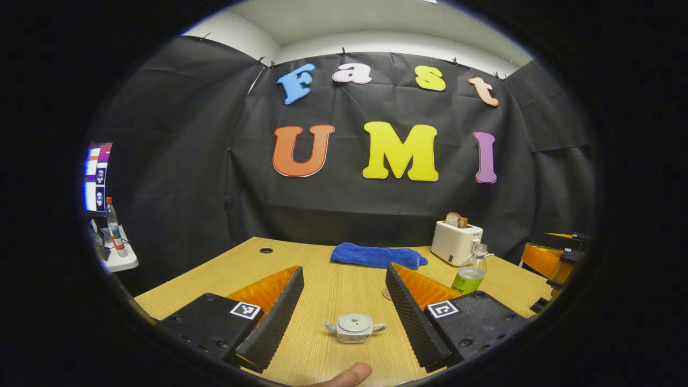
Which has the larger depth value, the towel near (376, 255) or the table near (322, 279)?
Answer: The towel
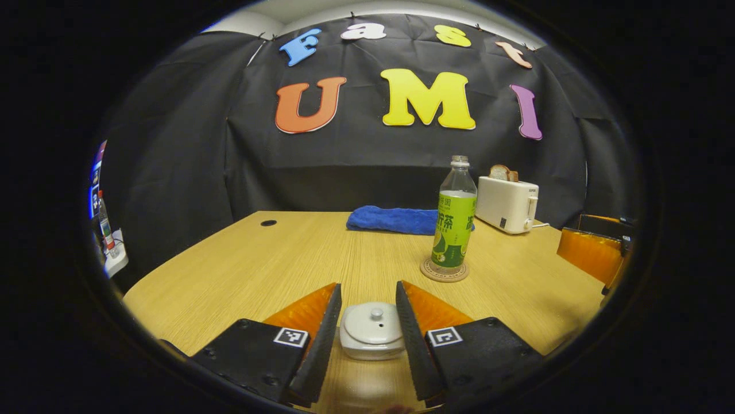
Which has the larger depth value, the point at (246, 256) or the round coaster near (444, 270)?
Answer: The point at (246, 256)
